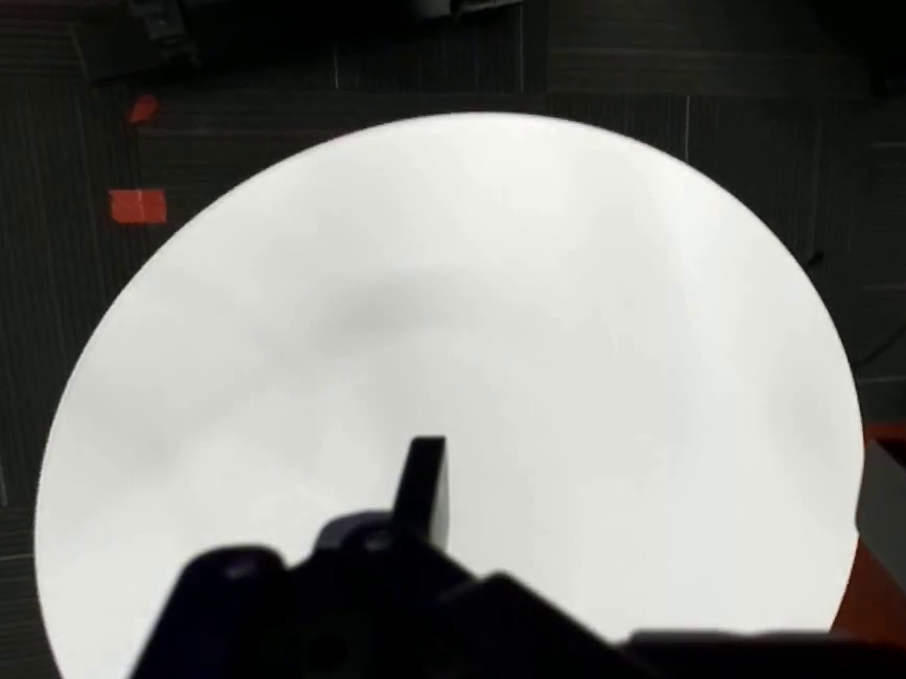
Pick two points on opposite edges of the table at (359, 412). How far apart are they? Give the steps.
Real span ≈ 55.7 cm
Edges: (43, 460), (840, 341)
Span in the image = √((840 - 43)² + (460 - 341)²) = 806 px
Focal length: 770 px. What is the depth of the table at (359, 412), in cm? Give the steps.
Depth = focal length × real span / span in the image = 770 × 55.7 / 806 = 53.2 cm
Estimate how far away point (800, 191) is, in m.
1.376
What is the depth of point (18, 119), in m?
1.051
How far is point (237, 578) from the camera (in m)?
0.104
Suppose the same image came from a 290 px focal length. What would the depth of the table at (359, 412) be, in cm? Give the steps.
Depth = focal length × real span / span in the image = 290 × 55.7 / 806 = 20.0 cm
